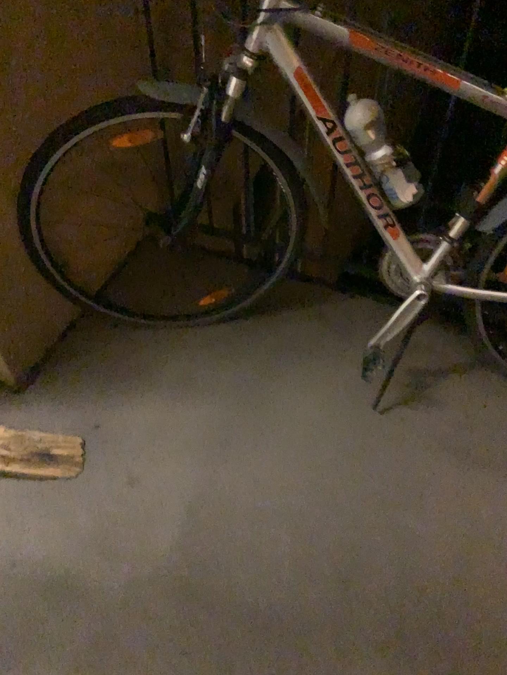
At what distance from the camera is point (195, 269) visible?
1781mm

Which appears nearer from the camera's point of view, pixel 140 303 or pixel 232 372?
pixel 232 372

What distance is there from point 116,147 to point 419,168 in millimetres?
866

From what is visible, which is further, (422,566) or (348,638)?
(422,566)

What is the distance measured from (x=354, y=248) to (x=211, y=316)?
0.49 meters

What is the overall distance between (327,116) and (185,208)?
387 millimetres

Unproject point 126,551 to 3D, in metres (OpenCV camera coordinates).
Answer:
(-0.27, 0.47, 1.19)

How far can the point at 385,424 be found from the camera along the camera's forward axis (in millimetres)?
1386

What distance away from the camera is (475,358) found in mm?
1530

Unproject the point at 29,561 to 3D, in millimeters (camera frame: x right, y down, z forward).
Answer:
(-471, 488, 1184)

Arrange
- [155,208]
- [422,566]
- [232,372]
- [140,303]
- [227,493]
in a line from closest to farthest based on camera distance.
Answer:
[422,566]
[227,493]
[232,372]
[140,303]
[155,208]

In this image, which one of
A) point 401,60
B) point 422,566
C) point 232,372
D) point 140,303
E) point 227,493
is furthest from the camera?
point 140,303

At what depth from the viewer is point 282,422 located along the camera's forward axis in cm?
140

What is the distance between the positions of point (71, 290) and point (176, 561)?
740 mm

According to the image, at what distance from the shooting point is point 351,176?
4.00ft

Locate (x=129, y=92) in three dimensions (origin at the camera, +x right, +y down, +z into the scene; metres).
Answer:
(-0.34, -0.66, 1.55)

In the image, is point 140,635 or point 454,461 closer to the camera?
point 140,635

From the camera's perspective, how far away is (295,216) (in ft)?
4.48

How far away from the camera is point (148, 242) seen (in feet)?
6.10

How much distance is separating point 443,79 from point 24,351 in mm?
1142

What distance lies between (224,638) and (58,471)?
0.53 m

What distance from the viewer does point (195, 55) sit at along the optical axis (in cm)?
190

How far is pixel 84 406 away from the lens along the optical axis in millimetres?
1444
